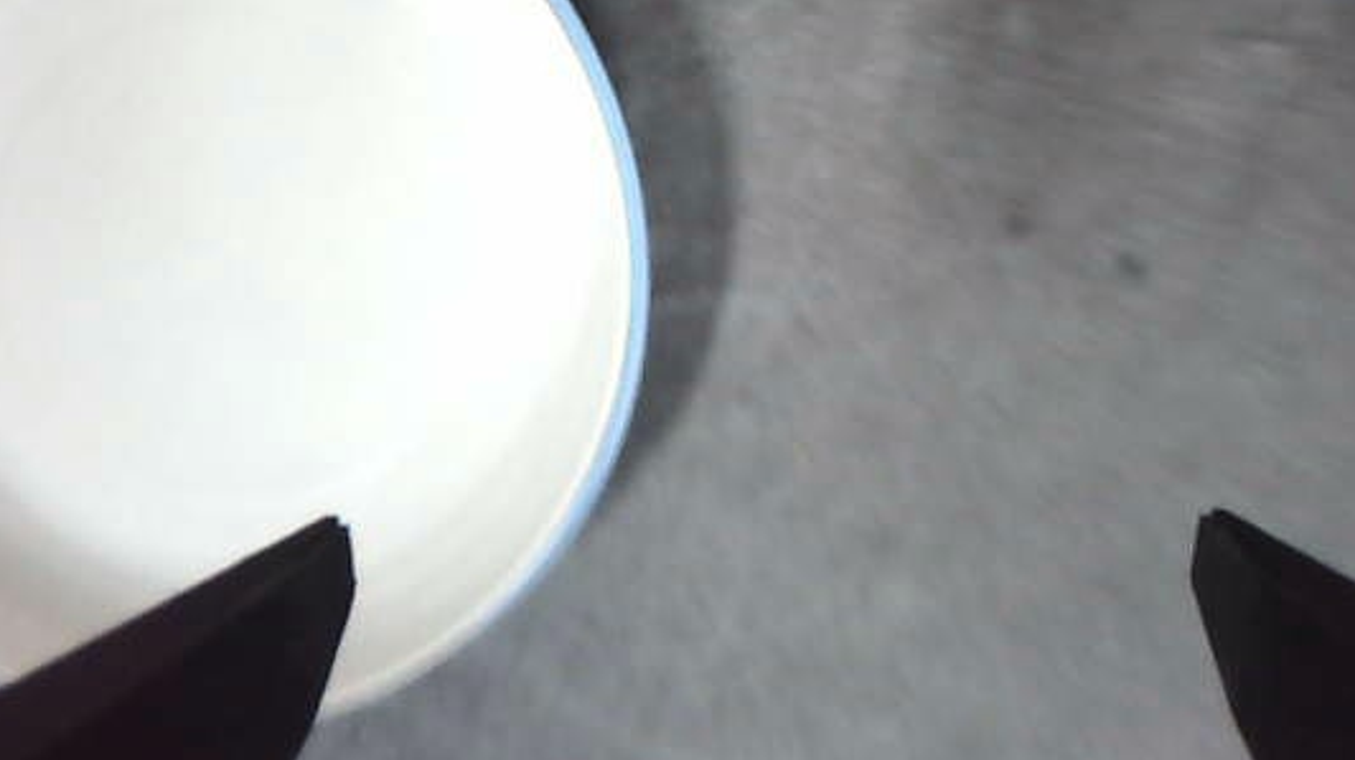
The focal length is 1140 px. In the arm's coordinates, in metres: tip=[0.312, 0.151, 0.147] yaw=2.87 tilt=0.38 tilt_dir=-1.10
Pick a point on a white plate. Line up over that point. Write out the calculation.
White plate: pixel (298, 227)
Going straight down, the gripper lands at: (926, 366)
Error right in the image ≈ -0.137 m
Error up in the image ≈ 0.026 m
Image right, in the arm's axes = (cos(yaw), sin(yaw)) = (cos(2.87), sin(2.87)) = (-0.963, 0.268)
Image up, in the arm's axes = (-sin(yaw), cos(yaw)) = (-0.268, -0.963)
Move = error right · image right + error up · image up = -0.137 · (-0.963, 0.268) + 0.026 · (-0.268, -0.963) = (0.125, -0.062) m
New position = tip + move = (0.312, 0.151) + (0.125, -0.062) = (0.437, 0.089) m
Length of the move = √(0.125² + (-0.062)²) = 0.140 m
Already lined up (within 0.02 m)? 0.140 ≥ 0.02, so no
